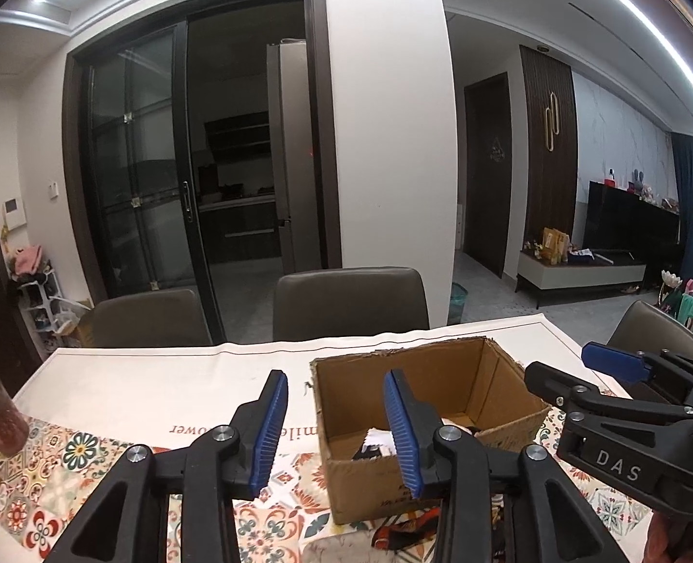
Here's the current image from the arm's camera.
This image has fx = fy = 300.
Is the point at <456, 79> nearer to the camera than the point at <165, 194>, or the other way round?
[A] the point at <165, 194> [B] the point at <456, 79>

A

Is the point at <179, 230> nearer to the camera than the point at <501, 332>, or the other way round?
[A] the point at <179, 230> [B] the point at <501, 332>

B

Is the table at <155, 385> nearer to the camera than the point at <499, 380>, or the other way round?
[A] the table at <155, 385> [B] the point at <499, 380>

B

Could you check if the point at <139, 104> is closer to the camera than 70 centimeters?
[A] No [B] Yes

A

